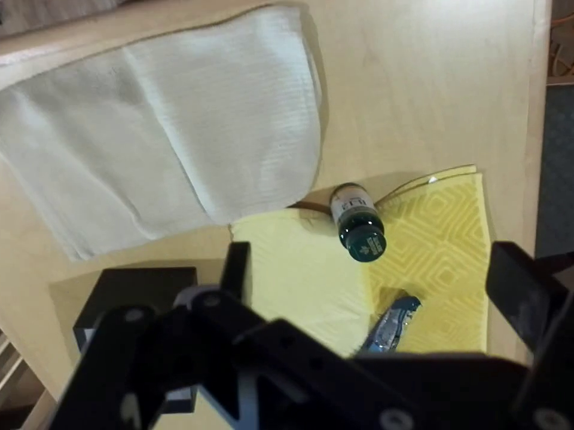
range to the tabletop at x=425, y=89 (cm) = 49
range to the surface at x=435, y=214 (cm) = 55
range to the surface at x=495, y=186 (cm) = 55
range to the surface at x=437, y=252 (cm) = 58
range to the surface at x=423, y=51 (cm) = 46
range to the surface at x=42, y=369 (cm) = 66
